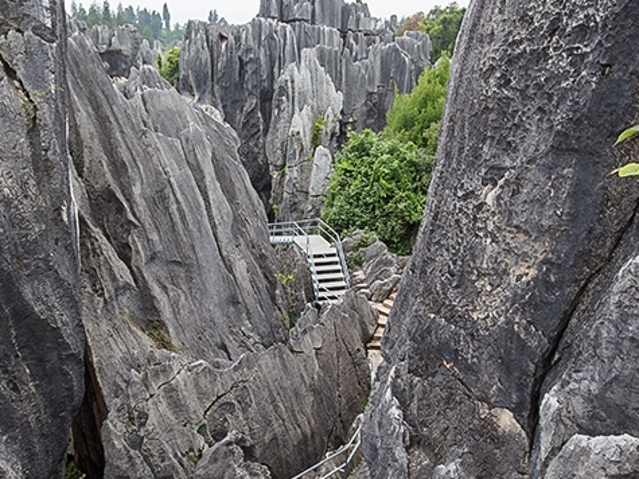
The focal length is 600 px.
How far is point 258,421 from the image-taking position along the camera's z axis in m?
8.16

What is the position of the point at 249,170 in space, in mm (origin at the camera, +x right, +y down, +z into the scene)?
(-3415, -3324, 28855)

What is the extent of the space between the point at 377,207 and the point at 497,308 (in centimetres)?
1519

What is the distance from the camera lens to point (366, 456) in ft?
17.4

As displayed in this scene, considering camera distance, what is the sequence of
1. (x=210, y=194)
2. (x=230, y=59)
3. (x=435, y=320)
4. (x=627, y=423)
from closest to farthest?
1. (x=627, y=423)
2. (x=435, y=320)
3. (x=210, y=194)
4. (x=230, y=59)

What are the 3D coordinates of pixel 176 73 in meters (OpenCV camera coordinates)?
(-8.55, -9.89, 35.63)

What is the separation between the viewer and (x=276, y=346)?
8859mm

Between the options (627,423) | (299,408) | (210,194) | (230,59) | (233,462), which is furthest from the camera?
(230,59)

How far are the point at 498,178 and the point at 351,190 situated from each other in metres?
15.6

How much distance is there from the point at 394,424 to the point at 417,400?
10.7 inches

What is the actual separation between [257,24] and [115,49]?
401 inches

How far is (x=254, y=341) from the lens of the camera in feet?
34.8

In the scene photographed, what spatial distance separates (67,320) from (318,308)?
8188 millimetres

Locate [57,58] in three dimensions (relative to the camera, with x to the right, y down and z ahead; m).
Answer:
(-2.94, -2.02, 6.59)

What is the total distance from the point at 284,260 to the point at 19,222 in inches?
318

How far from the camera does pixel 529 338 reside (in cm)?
411

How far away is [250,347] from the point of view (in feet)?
34.2

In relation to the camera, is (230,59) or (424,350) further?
(230,59)

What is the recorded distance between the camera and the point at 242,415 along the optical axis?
8005mm

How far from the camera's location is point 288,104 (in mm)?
27593

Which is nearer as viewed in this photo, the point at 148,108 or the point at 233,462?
the point at 233,462

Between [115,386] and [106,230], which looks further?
[106,230]

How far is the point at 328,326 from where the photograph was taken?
32.8ft
